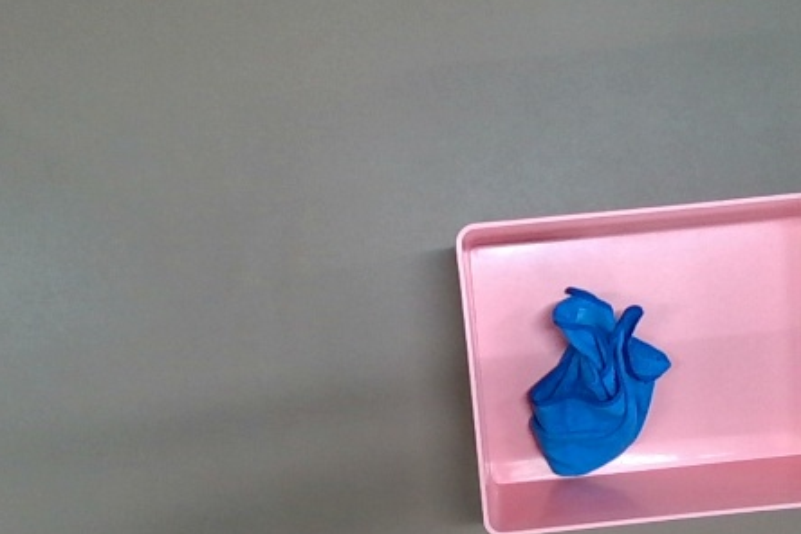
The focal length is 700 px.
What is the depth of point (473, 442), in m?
0.636
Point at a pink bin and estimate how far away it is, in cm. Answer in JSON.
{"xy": [670, 513], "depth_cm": 55.5}
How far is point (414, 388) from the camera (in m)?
0.628
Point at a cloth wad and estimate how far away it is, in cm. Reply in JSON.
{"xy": [594, 388], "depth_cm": 58.6}
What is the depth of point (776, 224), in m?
0.606
